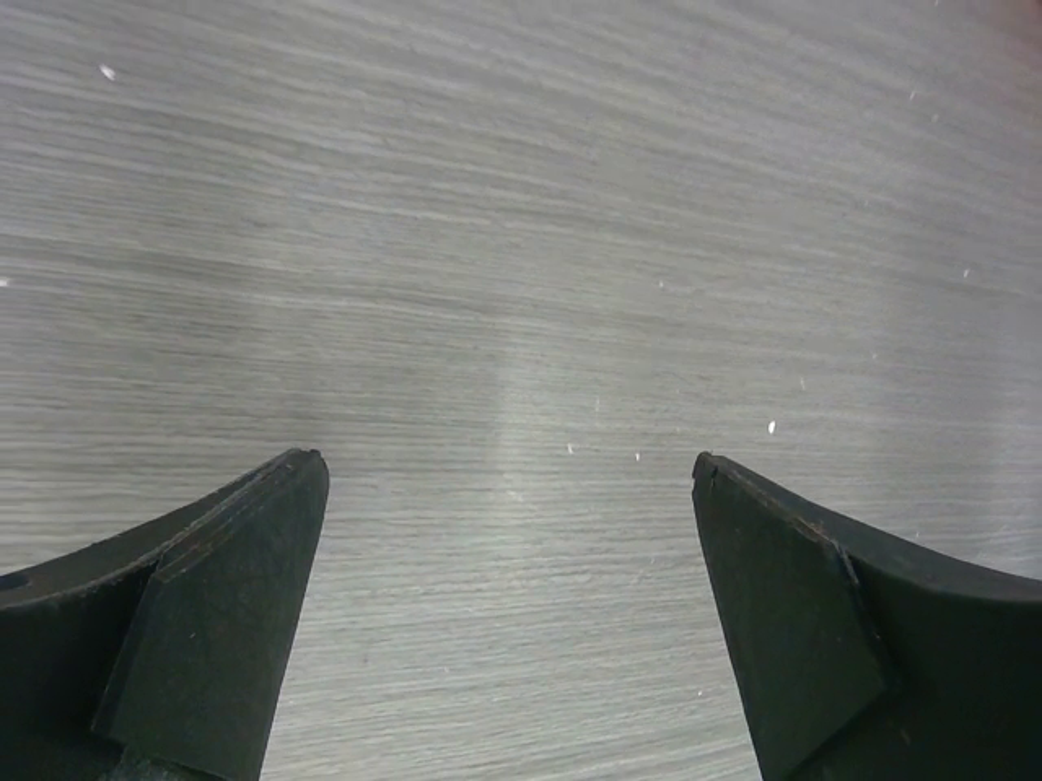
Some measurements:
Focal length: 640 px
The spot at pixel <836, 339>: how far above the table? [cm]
The spot at pixel <836, 339> is 0.0 cm above the table.
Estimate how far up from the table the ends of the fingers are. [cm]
To bring its tips level with the table, the hand must descend 10.2 cm.
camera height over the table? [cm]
The camera is 23.9 cm above the table.
